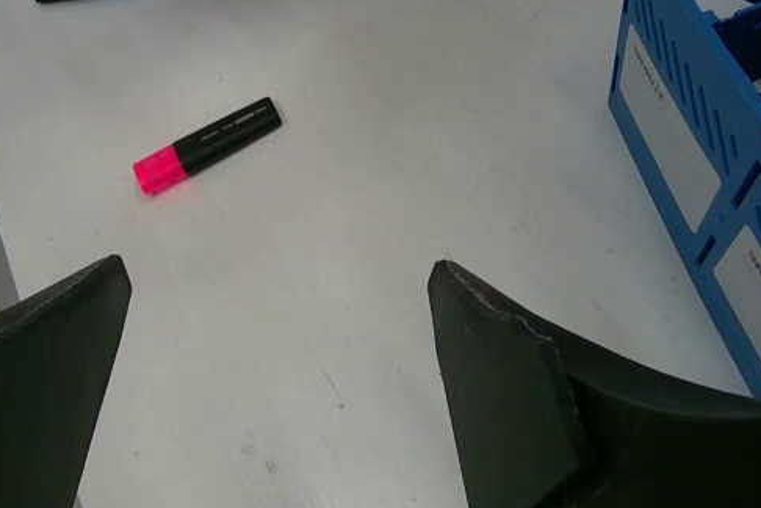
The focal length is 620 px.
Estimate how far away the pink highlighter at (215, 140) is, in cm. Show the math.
Actual size ~ 10.5 cm
Edge pixels: (138, 182), (276, 109)
Size in the image = sqrt((276 - 138)**2 + (182 - 109)**2) = 156 px
Distance = focal length * actual size / size in the image = 620 * 10.5 / 156 = 41.7 cm
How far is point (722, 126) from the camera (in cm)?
21.7
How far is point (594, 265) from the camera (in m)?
0.309
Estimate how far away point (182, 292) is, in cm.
38.0
